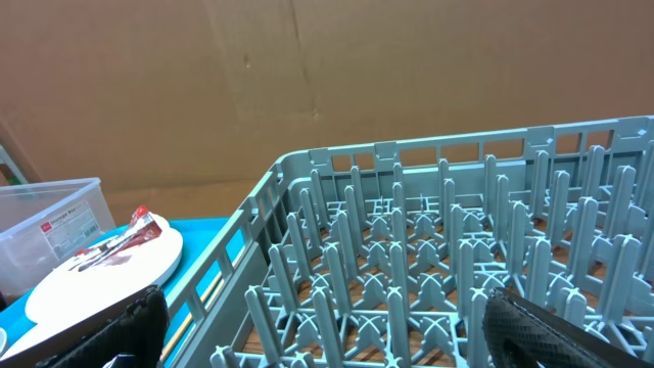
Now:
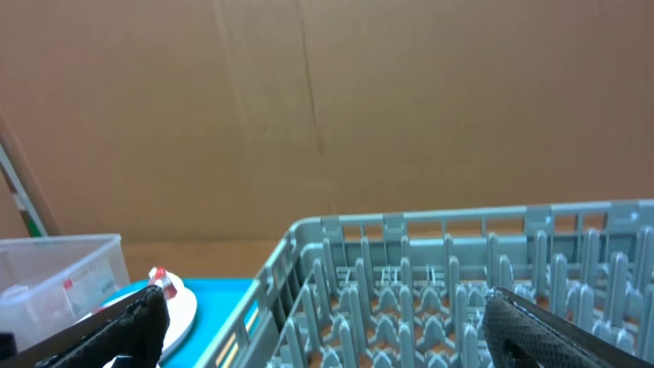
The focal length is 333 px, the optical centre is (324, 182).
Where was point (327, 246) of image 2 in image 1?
[316, 177]
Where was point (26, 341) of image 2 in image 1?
[9, 285]
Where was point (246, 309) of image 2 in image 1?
[229, 236]
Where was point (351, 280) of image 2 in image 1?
[341, 209]
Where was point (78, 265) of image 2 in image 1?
[54, 207]
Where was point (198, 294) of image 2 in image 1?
[185, 234]
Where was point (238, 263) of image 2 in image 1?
[226, 203]
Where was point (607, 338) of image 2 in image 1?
[607, 252]
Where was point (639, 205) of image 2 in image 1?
[648, 119]
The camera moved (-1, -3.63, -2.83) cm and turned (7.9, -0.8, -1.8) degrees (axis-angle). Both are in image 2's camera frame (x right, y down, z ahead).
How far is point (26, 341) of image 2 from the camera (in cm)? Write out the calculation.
Same point in image 1: (9, 285)
Lens distortion: small
With the camera's turn undone = (9, 285) rotated by (-7.9, 0.8, 1.8) degrees = (-2, 326)
Parallax in x = -2 - 26 = -28 px
Pixels from centre = -2 - 324 = -326 px
Depth = (focal length * move right - pixels from centre * move ahead) / parallax = (333 * (-1) - (-326) * (-2.83)) / (-28) = (-333 - 922.58) / (-28) = -1255.58 / (-28) = 44.8 cm
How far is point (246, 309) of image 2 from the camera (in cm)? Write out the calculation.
Same point in image 1: (229, 236)
Lens distortion: small
With the camera's turn undone = (229, 236) rotated by (-7.9, 0.8, 1.8) degrees = (229, 281)
Parallax in y = 281 - 309 = -28 px
Pixels from centre = 281 - 182 = 99 px
Depth = (focal length * move down - pixels from centre * move ahead) / parallax = (333 * (-3.63) - 99 * (-2.83)) / (-28) = (-1208.79 - (-280.17)) / (-28) = -928.62 / (-28) = 33.2 cm
